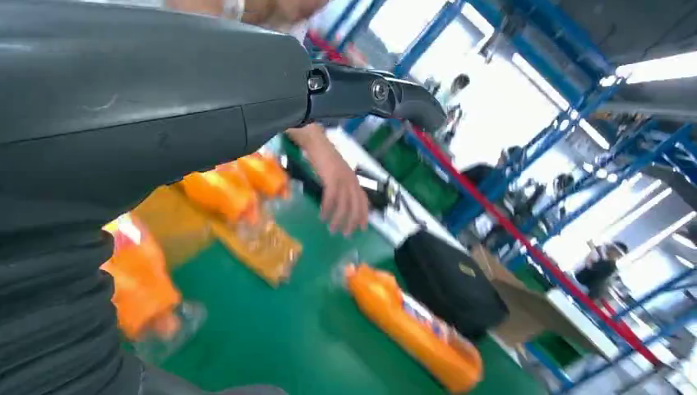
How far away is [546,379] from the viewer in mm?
3294

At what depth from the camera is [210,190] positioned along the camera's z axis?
51.5 centimetres

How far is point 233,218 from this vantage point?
0.531m

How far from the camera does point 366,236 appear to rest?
2.903 ft

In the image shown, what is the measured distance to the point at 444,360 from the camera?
567 millimetres
